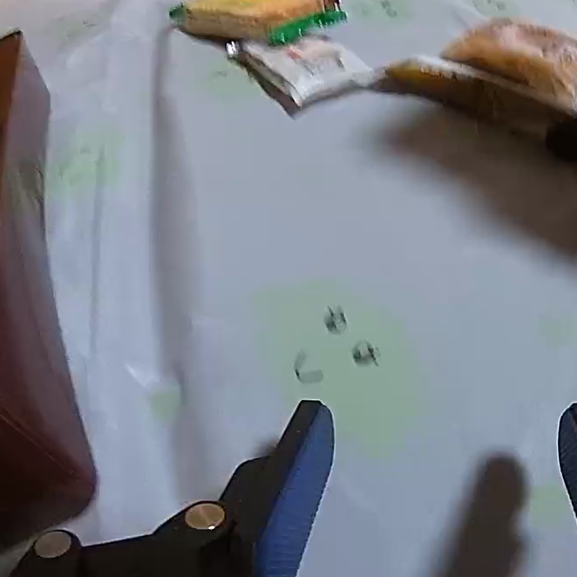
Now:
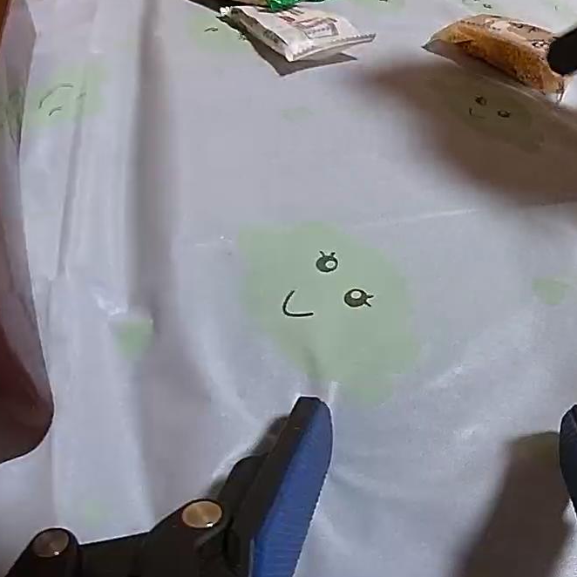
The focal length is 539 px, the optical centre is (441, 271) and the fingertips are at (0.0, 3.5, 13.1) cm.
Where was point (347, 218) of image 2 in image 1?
[357, 270]
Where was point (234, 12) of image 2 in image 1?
[241, 51]
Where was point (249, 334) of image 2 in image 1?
[265, 396]
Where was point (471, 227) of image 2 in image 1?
[477, 268]
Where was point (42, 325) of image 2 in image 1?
[80, 400]
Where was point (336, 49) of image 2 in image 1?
[343, 84]
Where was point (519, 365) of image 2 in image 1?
[521, 411]
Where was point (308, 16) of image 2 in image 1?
[313, 51]
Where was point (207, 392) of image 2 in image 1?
[231, 452]
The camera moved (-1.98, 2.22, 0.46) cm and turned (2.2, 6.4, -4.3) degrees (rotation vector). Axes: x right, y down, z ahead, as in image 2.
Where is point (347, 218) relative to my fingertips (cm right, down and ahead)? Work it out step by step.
Same point in image 1: (357, 270)
Lens distortion: small
Corrected for the turn = (357, 270) rotated by (-2.2, -6.4, 4.3) degrees = (294, 282)
Shift in y = 282 - 218 = 64 px
Pixels from centre = 282 - 271 = 11 px
Depth = (focal length · move down - pixels from centre · move ahead) / shift = (539 · 2.22 - 11 · 0.46) / 64 = (1196.58 - 5.06) / 64 = 1191.52 / 64 = 18.6 cm
Right of the camera = (x - centre x) · depth / focal length = (347 - 441) · 18.6 / 539 = -3.2 cm
Down from the camera = (y - centre y) · depth / focal length = (218 - 271) · 18.6 / 539 = -1.8 cm
From the fingertips = (right, down, depth) - fingertips = (-3.2, -1.8, 18.6) - (0.0, 3.5, 13.1) = (-3.2, -5.3, 5.5) cm
Is that point where the fingertips would close? no
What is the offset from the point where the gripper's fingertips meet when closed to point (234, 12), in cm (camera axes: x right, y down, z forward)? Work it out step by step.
Same point in image 1: (241, 51)
Lens distortion: too large to triangulate
Estimated depth ≈ 26.3 cm
Right of the camera ≈ -11.7 cm
Down from the camera ≈ -14.6 cm
From the fingertips = (right, down, depth) - fingertips = (-11.7, -14.6, 26.3) - (0.0, 3.5, 13.1) = (-11.7, -18.1, 13.2) cm
Is that point where the fingertips would close? no
